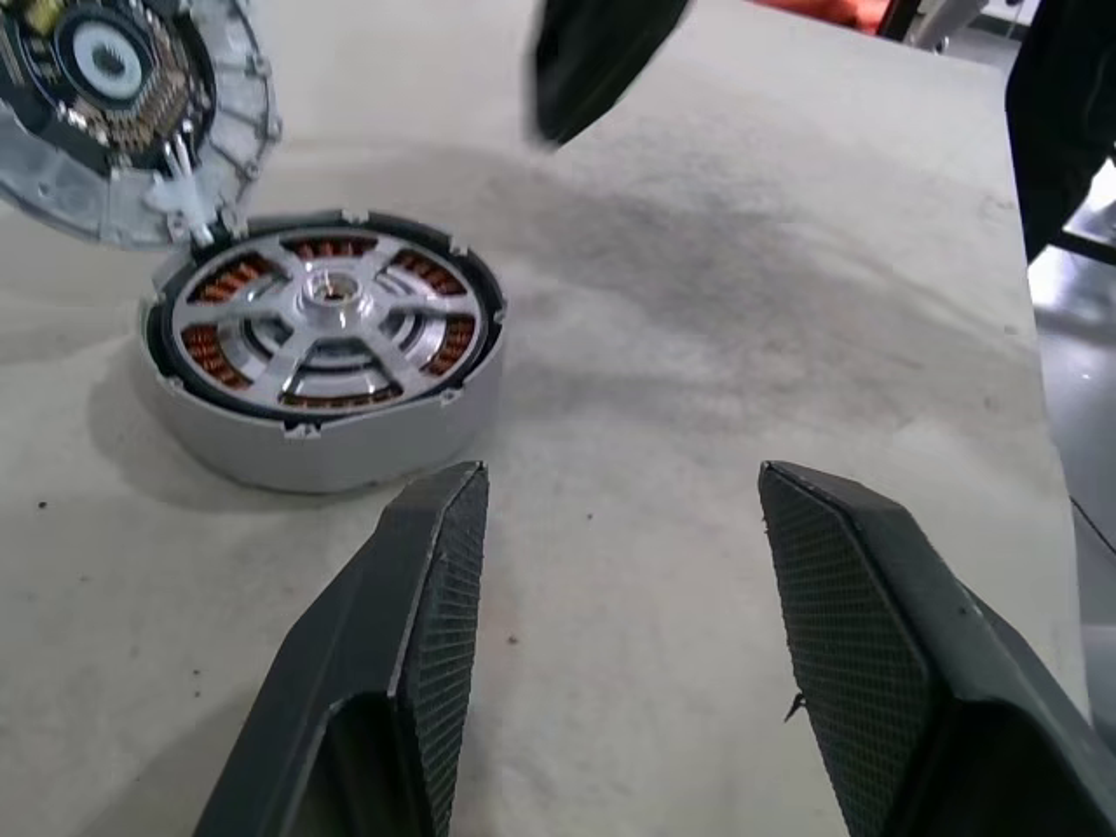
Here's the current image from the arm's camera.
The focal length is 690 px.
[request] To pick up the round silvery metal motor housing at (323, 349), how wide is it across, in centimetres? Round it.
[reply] 8
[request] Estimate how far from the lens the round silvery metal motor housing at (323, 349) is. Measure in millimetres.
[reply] 172
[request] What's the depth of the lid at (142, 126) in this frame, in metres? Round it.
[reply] 0.17
